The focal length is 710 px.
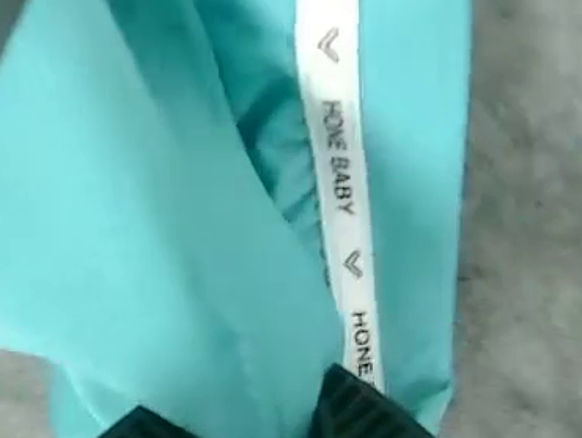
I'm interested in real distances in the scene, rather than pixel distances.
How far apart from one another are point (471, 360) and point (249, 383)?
0.282 feet

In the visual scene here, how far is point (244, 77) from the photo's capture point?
14.9 centimetres

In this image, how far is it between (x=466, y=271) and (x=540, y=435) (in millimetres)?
54

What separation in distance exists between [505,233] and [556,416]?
0.182ft

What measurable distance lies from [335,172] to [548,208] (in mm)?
59

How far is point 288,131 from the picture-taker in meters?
0.15

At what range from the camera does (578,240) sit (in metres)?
0.17

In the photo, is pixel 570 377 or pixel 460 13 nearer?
pixel 460 13

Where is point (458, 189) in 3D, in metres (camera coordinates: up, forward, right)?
(0.006, 0.151, 0.036)

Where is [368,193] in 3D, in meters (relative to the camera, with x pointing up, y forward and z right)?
(0.006, 0.150, 0.017)

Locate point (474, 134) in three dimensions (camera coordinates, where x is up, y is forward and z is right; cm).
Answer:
(2.0, 16.7, 4.3)

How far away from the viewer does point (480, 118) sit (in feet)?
0.54

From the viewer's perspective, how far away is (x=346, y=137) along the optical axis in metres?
0.15

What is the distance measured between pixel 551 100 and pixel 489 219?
0.03 m

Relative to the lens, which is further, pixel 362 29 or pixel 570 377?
pixel 570 377

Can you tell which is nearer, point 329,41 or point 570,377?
point 329,41

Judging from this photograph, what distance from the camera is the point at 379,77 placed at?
14.5 centimetres

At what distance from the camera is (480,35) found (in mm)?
160

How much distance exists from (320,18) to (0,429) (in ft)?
0.44

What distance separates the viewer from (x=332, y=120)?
0.484 feet

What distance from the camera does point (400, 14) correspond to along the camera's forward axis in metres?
0.14
